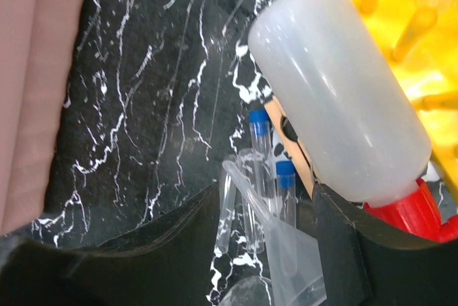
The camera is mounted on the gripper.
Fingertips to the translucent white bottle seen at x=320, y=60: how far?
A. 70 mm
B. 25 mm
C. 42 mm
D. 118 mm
A. 70 mm
